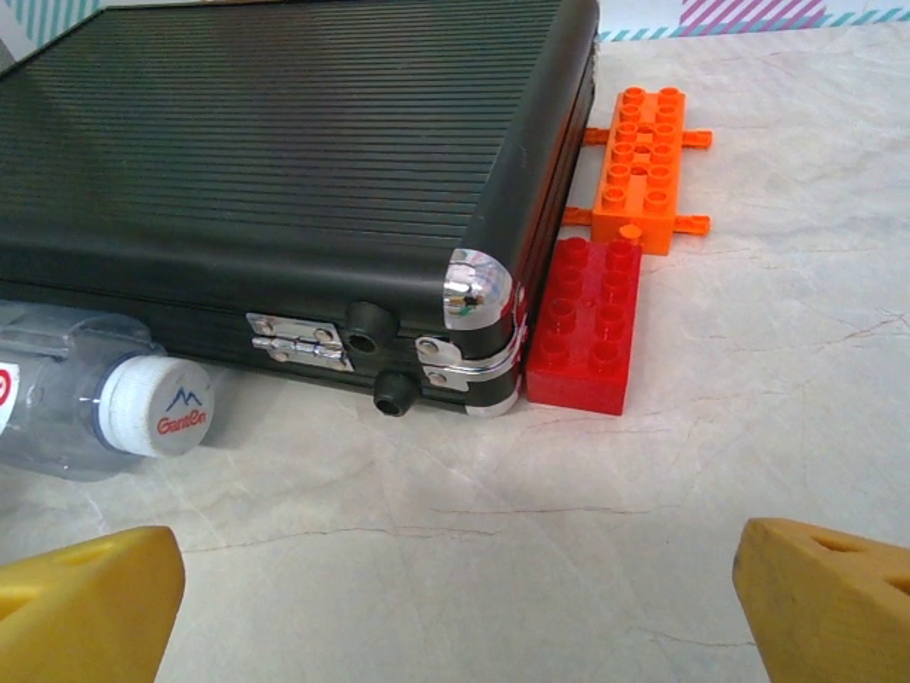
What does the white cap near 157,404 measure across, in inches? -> 1.3 in.
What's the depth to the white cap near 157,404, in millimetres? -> 166 mm.
